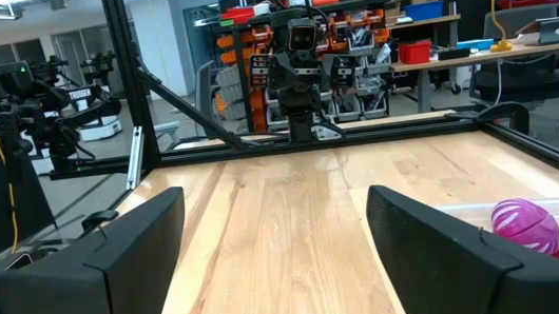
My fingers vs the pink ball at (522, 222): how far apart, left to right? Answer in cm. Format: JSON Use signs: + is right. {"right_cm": 24.4}
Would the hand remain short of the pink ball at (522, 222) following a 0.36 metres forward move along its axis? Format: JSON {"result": false}
